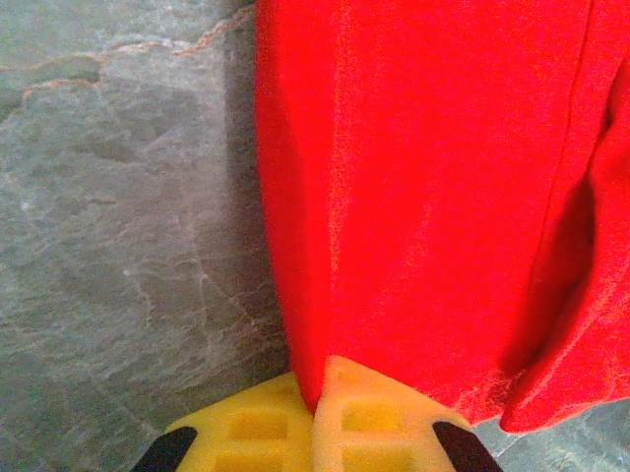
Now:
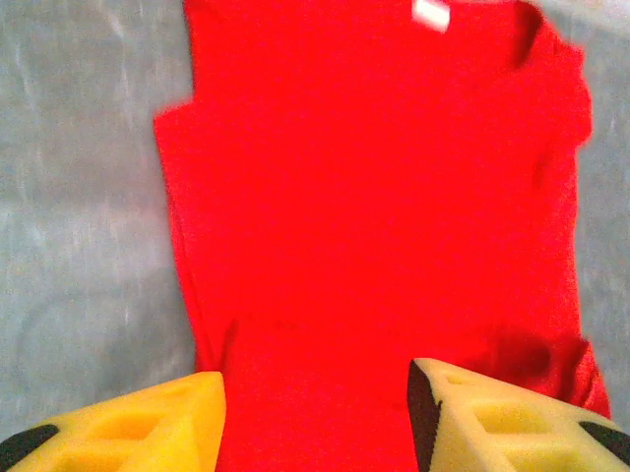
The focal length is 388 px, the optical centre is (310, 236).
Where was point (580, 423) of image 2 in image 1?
on the gripper
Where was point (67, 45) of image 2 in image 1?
out of view
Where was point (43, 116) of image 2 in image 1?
out of view
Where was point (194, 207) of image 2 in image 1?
out of view
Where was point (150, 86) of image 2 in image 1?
out of view
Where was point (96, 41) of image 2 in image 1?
out of view
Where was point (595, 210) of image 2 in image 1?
out of view
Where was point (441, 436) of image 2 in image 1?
on the gripper
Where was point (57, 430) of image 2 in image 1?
on the gripper
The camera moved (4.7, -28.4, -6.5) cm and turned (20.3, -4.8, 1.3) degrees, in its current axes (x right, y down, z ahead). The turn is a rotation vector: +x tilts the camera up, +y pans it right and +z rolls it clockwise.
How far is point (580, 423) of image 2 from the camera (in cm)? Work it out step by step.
Match in image 1: it moves with the camera, so can't triangulate
Depth: about 5.8 cm
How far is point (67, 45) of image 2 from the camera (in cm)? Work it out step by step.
Match in image 1: out of view, so can't triangulate
Depth: about 17.9 cm
